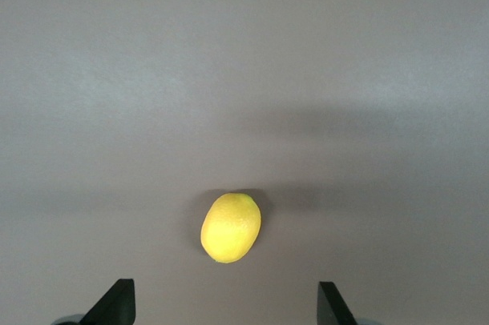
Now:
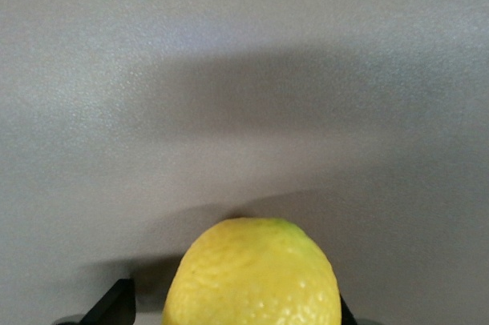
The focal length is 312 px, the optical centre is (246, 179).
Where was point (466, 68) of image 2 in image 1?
[314, 154]
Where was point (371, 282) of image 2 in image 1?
[278, 227]
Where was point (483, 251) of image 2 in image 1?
[321, 220]
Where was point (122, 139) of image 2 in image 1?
[195, 162]
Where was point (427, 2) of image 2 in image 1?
[302, 132]
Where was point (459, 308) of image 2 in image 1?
[312, 243]
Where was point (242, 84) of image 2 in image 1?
[239, 150]
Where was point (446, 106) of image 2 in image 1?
[308, 166]
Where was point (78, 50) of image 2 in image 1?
[187, 132]
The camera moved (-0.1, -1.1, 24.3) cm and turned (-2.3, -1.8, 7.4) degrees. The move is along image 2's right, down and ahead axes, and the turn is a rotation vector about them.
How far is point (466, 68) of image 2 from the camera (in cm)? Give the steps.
Same point in image 1: (314, 154)
Lens distortion: small
With the camera's turn undone = (314, 154) rotated by (2.3, 1.8, -7.4) degrees = (320, 132)
Disparity in x = 320 - 466 = -146 px
Pixels from centre = 320 - 246 = 74 px
Depth = (focal length × move right - pixels from centre × move ahead) / disparity = (312 × (-0.1) - 74 × 24.3) / (-146) = (-31.2 - 1798.2) / (-146) = -1829.4 / (-146) = 12.5 cm
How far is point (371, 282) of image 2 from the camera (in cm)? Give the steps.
Same point in image 1: (278, 227)
Lens distortion: small
With the camera's turn undone = (278, 227) rotated by (2.3, 1.8, -7.4) degrees = (293, 209)
Disparity in x = 293 - 371 = -78 px
Pixels from centre = 293 - 246 = 47 px
Depth = (focal length × move right - pixels from centre × move ahead) / disparity = (312 × (-0.1) - 47 × 24.3) / (-78) = (-31.2 - 1142.1) / (-78) = -1173.3 / (-78) = 15.0 cm
